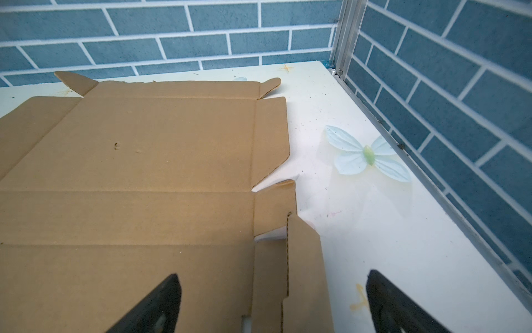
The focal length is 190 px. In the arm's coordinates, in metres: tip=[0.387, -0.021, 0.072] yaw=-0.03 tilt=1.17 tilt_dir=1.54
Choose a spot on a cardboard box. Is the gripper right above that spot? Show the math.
Cardboard box: at (132, 168)
Spot straight below the gripper: (268, 302)
Error right in the picture ≈ -0.157 m
Error up in the picture ≈ 0.123 m
Picture right, in the arm's axes = (cos(yaw), sin(yaw)) = (cos(-0.03), sin(-0.03)) = (1.000, -0.030)
Picture up, in the arm's axes = (-sin(yaw), cos(yaw)) = (0.030, 1.000)
Move = error right · picture right + error up · picture up = -0.157 · (1.000, -0.030) + 0.123 · (0.030, 1.000) = (-0.153, 0.128) m
New position = tip + move = (0.387, -0.021) + (-0.153, 0.128) = (0.234, 0.107) m
Length of the move = √((-0.153)² + 0.128²) = 0.199 m
Lined up (within 0.02 m)? 0.199 ≥ 0.02, so no
